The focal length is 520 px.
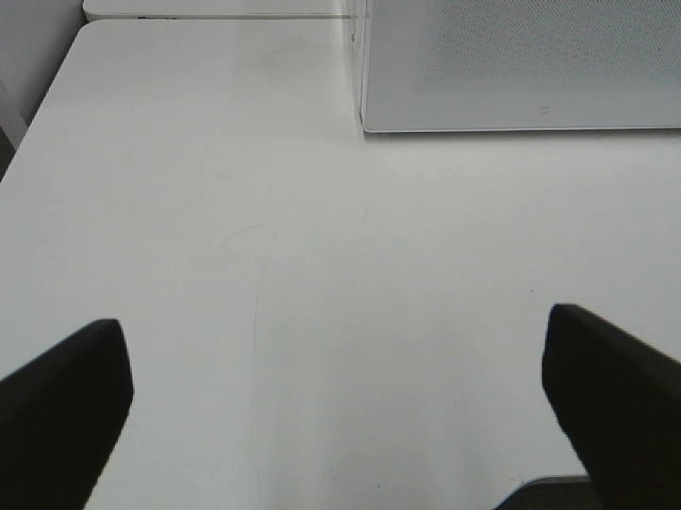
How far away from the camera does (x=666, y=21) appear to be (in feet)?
1.51

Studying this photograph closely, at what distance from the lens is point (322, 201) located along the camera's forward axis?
49.2 centimetres

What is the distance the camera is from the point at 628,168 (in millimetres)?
520

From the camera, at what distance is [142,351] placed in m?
0.39

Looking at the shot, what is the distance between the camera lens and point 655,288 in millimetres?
430

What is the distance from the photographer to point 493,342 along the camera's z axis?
39.9cm

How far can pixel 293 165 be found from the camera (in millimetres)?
524

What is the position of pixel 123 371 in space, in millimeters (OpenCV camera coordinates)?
(-48, 31, 118)

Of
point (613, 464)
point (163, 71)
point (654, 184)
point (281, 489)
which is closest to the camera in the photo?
point (613, 464)

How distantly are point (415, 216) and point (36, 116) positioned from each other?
1.376 ft

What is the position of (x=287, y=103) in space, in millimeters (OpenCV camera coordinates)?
(-57, -144, 589)

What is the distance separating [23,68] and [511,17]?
1.688 feet

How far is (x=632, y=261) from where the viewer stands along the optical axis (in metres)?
0.45

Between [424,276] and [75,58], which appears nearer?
[424,276]

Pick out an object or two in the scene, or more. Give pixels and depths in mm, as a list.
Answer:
- table (319, 266): 443 mm

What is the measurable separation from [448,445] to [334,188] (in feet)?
0.82

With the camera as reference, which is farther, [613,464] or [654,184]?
[654,184]

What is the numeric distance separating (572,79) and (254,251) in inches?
13.31
